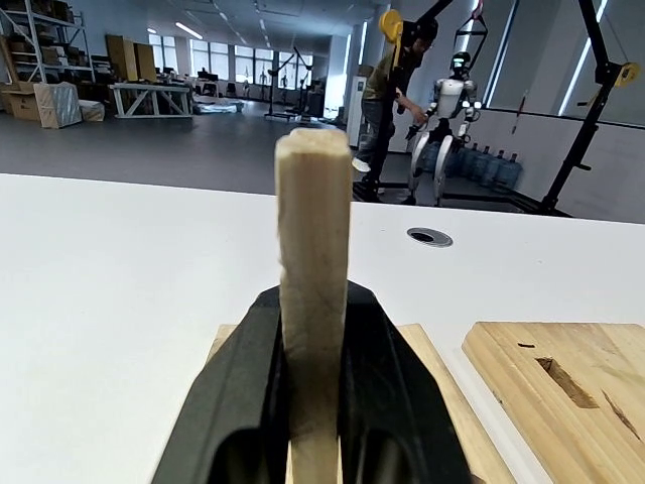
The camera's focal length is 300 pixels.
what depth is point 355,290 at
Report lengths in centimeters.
I'd say 7.7 cm.
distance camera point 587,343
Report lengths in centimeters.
About 17.7 cm.
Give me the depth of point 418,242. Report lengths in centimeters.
Somewhere near 32.0 cm.
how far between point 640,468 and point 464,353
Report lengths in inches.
Approximately 3.5 in.
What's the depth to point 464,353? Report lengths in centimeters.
Roughly 19.4 cm.
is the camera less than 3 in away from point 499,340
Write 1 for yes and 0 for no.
0
